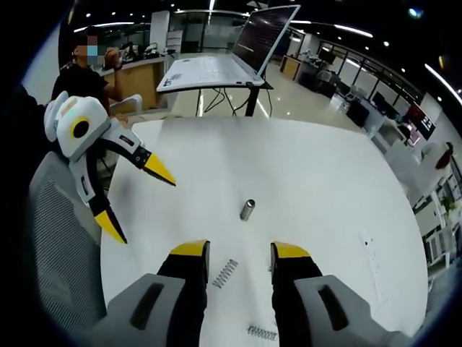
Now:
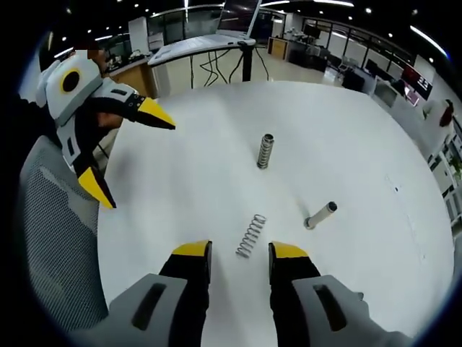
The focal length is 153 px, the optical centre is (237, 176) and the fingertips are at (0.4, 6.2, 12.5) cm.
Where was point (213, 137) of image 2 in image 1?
[207, 180]
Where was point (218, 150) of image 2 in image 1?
[210, 194]
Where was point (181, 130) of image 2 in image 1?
[180, 167]
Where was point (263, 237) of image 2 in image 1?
[234, 275]
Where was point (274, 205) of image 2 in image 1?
[247, 253]
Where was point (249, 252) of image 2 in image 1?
[222, 284]
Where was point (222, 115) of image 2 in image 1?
[219, 153]
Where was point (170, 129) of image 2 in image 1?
[171, 185]
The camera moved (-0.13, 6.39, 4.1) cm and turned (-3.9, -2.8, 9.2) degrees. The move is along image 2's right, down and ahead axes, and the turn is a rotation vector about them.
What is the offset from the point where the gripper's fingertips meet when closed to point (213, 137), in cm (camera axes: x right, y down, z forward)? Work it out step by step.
Match in image 1: (207, 180)
Lens distortion: small
With the camera's turn undone = (207, 180) rotated by (3.9, 2.8, -9.2) degrees = (215, 174)
Disparity in y = 174 - 137 = 37 px
Pixels from centre = 174 - 176 = -2 px
Depth = (focal length * move down - pixels from centre * move ahead) / disparity = (153 * 6.39 - (-2) * 4.1) / 37 = (977.67 - (-8.2)) / 37 = 985.87 / 37 = 26.6 cm
Right of the camera: about -4.3 cm
Down from the camera: about -7.0 cm
Offset = (right, down, depth) - fingertips = (-4.3, -7.0, 26.6) - (0.4, 6.2, 12.5) = (-4.7, -13.2, 14.1) cm
Between the fingers? no
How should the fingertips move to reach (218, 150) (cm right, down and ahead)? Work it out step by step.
Match in image 1: (210, 194)
Lens distortion: small
With the camera's turn undone = (210, 194) rotated by (3.9, 2.8, -9.2) degrees = (220, 187)
Disparity in y = 187 - 150 = 37 px
Pixels from centre = 187 - 176 = 11 px
Depth = (focal length * move down - pixels from centre * move ahead) / disparity = (153 * 6.39 - 11 * 4.1) / 37 = (977.67 - 45.1) / 37 = 932.57 / 37 = 25.2 cm
Right of the camera: about -3.1 cm
Down from the camera: about -4.5 cm
Offset = (right, down, depth) - fingertips = (-3.1, -4.5, 25.2) - (0.4, 6.2, 12.5) = (-3.5, -10.7, 12.7) cm
Between the fingers? no
